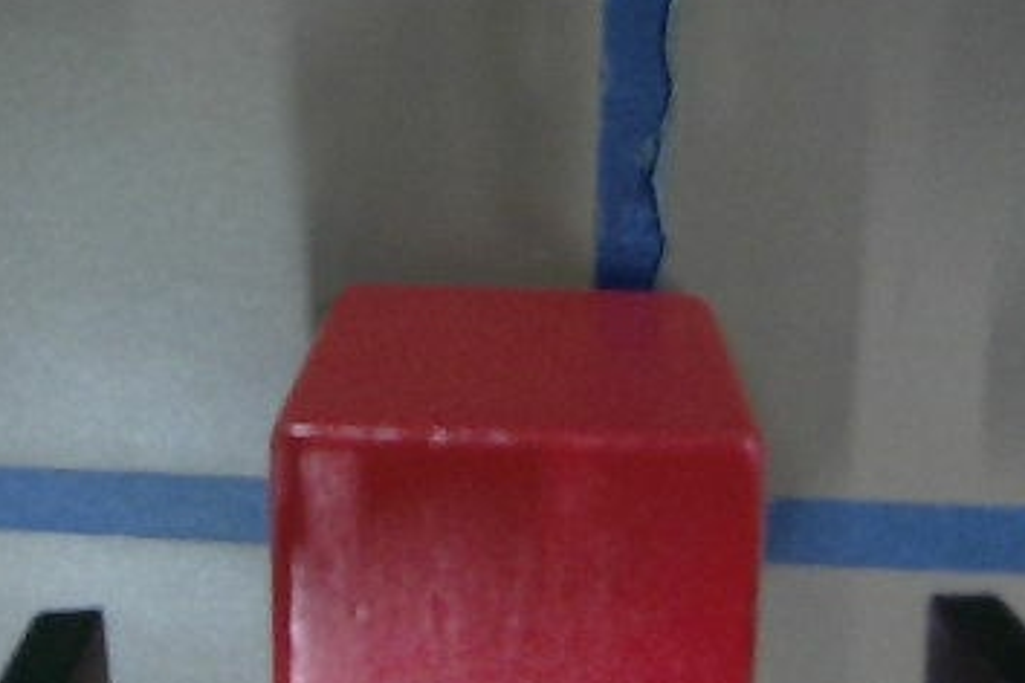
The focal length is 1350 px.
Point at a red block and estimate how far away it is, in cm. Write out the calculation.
Pixel: (522, 473)
Opposite edges: (276, 565), (757, 565)
Size in the image = 757 - 276 = 481 px
Physical size ≈ 4.9 cm
Distance = focal length * physical size / size in the image = 1350 * 4.9 / 481 = 13.8 cm
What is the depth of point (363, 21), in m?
0.175
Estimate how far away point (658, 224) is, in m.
0.176
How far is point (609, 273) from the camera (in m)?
0.178
